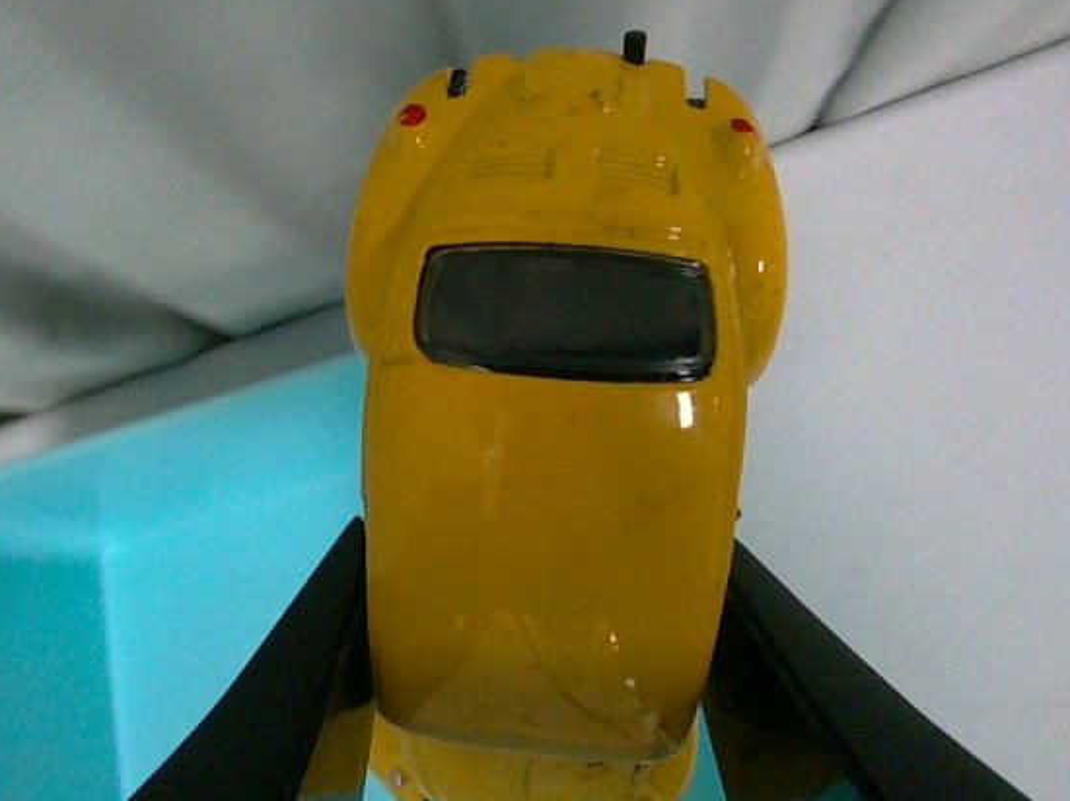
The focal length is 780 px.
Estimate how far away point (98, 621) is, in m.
0.32
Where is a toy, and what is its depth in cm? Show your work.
Position in the image: (555, 527)
Edges: (362, 424), (746, 424)
Size in pixels = 746 - 362 = 384 px
True size ≈ 3.6 cm
Depth = focal length · true size / size in pixels = 780 · 3.6 / 384 = 7.3 cm
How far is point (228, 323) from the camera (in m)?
0.32
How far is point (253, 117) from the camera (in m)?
0.19
